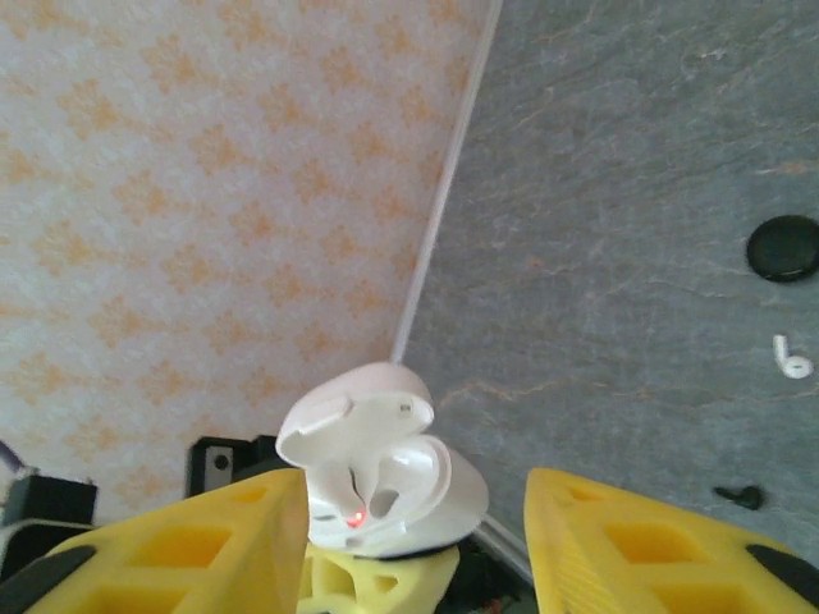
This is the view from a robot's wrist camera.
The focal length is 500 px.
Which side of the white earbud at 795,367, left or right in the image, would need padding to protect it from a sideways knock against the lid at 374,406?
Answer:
left
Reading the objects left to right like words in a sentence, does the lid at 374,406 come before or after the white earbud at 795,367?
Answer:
before
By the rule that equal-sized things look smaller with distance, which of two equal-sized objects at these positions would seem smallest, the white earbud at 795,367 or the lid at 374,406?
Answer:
the white earbud
